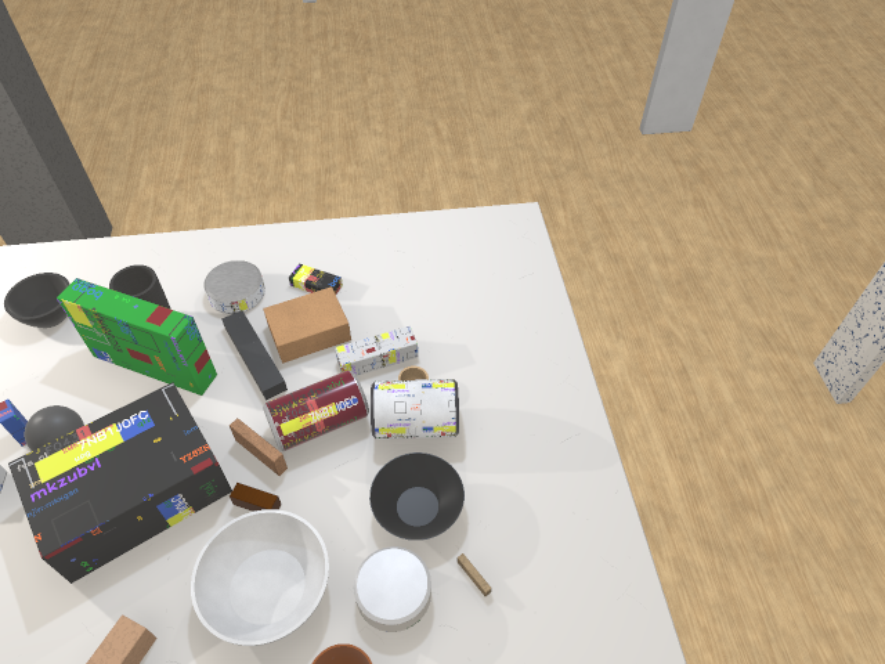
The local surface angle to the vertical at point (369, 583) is 90 deg.
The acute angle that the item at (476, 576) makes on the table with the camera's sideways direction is 52 deg.
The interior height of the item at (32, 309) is 3.8 centimeters.
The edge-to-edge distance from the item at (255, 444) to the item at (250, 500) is 3.3 centimeters.
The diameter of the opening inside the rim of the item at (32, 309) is 8.1 centimeters.
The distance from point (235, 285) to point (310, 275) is 11.1 centimeters.
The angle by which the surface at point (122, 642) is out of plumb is 90 deg.
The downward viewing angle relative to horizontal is 51 deg.
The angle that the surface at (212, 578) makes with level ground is 51 deg.
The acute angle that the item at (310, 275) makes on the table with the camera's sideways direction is 23 deg.
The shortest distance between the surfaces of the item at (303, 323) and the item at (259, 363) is 1.3 centimeters.
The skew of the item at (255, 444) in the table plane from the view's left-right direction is 38 deg.
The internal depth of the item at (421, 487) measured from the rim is 3.2 centimeters.
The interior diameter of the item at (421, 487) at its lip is 11.0 centimeters.
